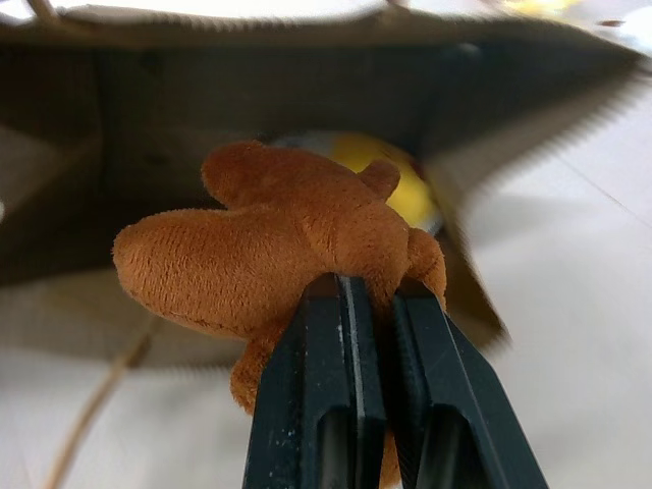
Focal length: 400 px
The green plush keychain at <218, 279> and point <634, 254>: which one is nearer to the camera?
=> I can't find the green plush keychain in this picture.
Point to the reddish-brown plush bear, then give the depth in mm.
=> <276, 246>, 98 millimeters
